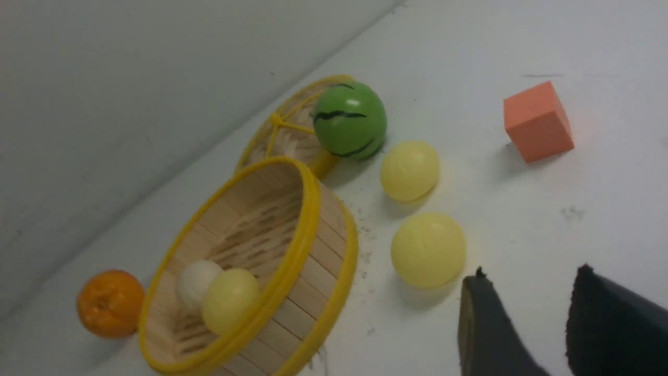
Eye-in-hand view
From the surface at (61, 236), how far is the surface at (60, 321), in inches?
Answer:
7.6 in
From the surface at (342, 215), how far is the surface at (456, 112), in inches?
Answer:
5.8 in
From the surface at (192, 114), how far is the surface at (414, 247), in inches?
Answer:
25.2 in
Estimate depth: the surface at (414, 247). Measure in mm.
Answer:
316 mm
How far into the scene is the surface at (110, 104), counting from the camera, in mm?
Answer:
807 mm
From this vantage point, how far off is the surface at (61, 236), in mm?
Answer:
929 mm
